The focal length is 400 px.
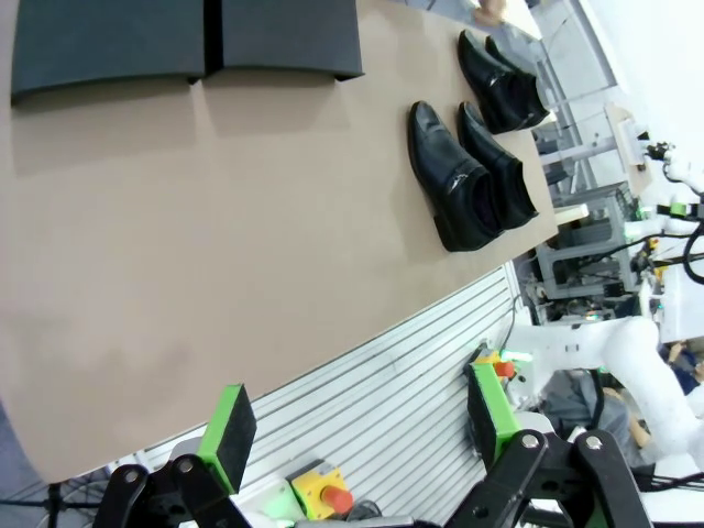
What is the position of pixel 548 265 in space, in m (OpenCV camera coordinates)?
(1.314, -0.031, 2.481)

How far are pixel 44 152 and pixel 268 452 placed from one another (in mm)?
522

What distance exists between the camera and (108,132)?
36.2cm

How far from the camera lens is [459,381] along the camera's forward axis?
2.869 ft

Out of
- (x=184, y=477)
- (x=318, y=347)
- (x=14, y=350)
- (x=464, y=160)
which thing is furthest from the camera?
(x=464, y=160)

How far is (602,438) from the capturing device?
92 millimetres

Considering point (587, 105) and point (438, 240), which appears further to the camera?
point (587, 105)

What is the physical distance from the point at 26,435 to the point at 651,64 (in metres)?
4.422

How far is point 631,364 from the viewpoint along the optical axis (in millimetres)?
686

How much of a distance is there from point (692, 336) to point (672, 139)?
2121mm

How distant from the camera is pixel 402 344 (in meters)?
0.778

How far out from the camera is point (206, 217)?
428 mm

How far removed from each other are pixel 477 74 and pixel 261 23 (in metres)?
0.559

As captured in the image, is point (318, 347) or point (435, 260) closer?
point (318, 347)

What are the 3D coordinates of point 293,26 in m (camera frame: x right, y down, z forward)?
(-0.076, -0.308, 0.438)

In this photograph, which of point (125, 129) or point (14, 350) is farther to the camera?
point (125, 129)

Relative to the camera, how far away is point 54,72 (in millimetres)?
267

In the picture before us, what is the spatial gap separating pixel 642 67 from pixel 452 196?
3748 millimetres

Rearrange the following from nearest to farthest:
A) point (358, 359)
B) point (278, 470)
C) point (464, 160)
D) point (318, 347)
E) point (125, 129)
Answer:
1. point (125, 129)
2. point (318, 347)
3. point (278, 470)
4. point (464, 160)
5. point (358, 359)

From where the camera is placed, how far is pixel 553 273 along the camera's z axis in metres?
2.525

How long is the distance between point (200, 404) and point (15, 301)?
22.6 cm

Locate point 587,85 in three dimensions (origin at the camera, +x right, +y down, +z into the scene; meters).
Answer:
(2.179, -1.717, 2.986)

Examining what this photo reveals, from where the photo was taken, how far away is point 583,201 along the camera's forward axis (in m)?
2.265
